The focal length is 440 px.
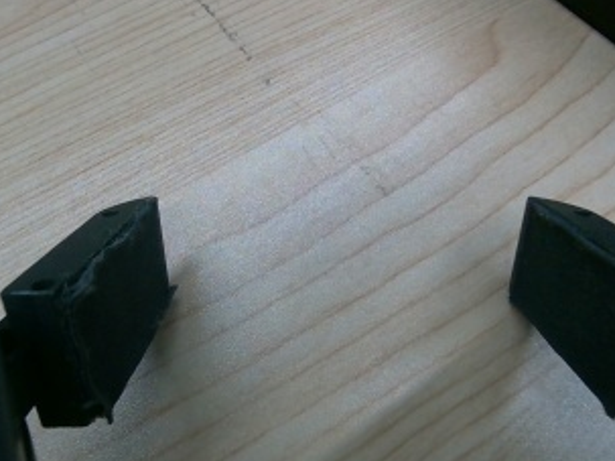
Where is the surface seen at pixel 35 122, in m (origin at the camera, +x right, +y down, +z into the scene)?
(-0.073, -0.029, 0.119)

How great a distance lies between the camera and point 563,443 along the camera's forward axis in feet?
0.284

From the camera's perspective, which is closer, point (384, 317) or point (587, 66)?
point (384, 317)

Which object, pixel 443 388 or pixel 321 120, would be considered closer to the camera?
pixel 443 388

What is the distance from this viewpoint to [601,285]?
6.9 cm

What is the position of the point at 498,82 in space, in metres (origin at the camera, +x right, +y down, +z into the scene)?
(0.055, -0.042, 0.126)

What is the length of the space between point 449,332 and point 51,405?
0.248ft

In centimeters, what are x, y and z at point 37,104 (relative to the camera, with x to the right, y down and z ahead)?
(-7.4, -3.5, 12.1)

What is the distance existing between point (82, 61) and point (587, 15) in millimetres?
153

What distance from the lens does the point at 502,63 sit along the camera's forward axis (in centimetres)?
12.9

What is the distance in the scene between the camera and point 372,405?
89 millimetres

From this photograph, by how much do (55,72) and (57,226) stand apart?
5.0cm

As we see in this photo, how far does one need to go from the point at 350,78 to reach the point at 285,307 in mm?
69

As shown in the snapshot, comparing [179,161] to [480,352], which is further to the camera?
[179,161]

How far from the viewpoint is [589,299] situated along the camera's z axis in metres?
0.072

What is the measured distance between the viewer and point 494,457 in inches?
3.36

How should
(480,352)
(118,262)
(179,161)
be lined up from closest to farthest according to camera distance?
(118,262) < (480,352) < (179,161)

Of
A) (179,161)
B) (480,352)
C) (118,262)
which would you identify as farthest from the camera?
(179,161)

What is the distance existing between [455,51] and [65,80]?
4.45 inches

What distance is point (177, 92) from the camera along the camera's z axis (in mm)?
124

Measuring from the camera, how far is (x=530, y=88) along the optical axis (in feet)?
0.409

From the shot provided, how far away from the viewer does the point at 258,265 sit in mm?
102

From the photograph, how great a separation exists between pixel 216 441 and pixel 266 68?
0.098 m
